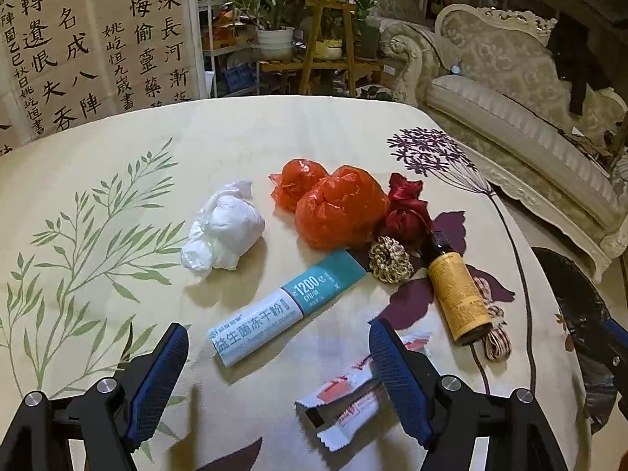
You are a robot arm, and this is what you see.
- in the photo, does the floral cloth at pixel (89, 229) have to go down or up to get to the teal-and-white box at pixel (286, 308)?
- down
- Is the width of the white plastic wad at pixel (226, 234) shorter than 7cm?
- yes
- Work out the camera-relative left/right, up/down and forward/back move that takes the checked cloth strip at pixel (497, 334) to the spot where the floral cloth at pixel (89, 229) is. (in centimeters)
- 27.3cm to the left / 6.4cm up / 7.0cm forward
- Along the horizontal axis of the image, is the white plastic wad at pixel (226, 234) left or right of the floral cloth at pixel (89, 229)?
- right
